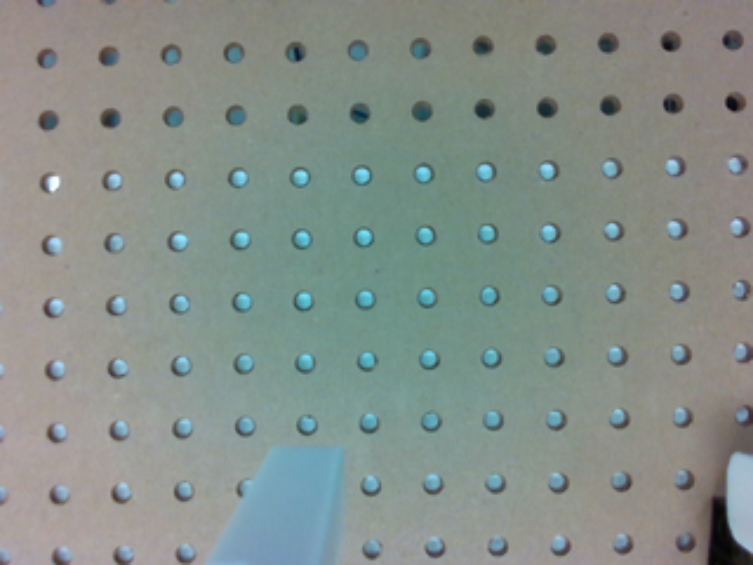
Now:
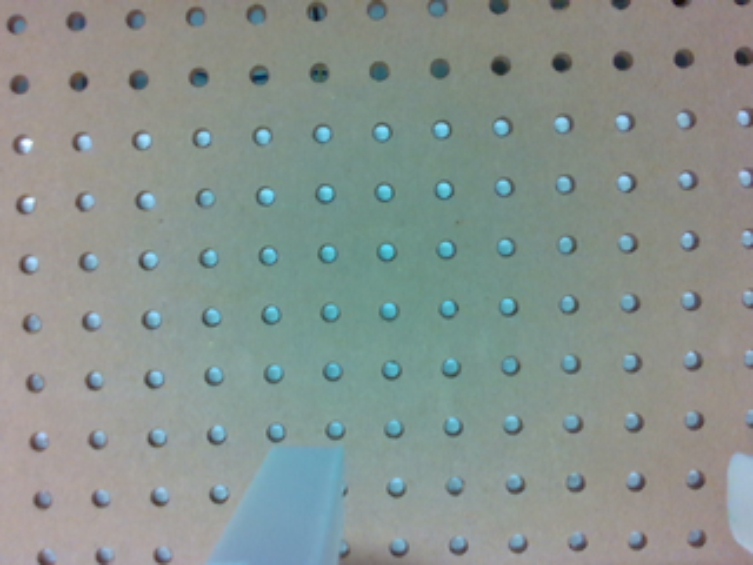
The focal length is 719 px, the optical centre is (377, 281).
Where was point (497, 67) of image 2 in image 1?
[481, 110]
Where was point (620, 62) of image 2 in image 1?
[607, 107]
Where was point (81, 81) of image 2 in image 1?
[50, 119]
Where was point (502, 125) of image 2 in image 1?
[485, 170]
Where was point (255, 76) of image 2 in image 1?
[231, 116]
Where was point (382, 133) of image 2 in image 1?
[362, 176]
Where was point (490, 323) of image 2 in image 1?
[472, 375]
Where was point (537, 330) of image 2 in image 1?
[521, 383]
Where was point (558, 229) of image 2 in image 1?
[543, 278]
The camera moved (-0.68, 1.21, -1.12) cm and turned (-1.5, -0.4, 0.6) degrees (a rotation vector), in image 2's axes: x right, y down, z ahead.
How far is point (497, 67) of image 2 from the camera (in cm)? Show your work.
Match in image 1: (481, 110)
Lens distortion: small
Without the rotation = (481, 110) rotated by (1.5, 0.4, -0.6) degrees = (485, 89)
Shift in y = 89 − 67 = 22 px
Pixels from centre = 89 − 281 = -192 px
Depth = (focal length × move down − pixels from centre × move ahead) ÷ shift = (719 × 1.21 − (-192) × (-1.12)) ÷ 22 = (869.99 − 215.04) ÷ 22 = 654.95 ÷ 22 = 29.8 cm
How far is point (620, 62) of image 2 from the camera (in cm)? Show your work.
Match in image 1: (607, 107)
Lens distortion: small
Without the rotation = (607, 107) rotated by (1.5, 0.4, -0.6) degrees = (612, 84)
Shift in y = 84 − 62 = 22 px
Pixels from centre = 84 − 281 = -197 px
Depth = (focal length × move down − pixels from centre × move ahead) ÷ shift = (719 × 1.21 − (-197) × (-1.12)) ÷ 22 = (869.99 − 220.64) ÷ 22 = 649.35 ÷ 22 = 29.5 cm
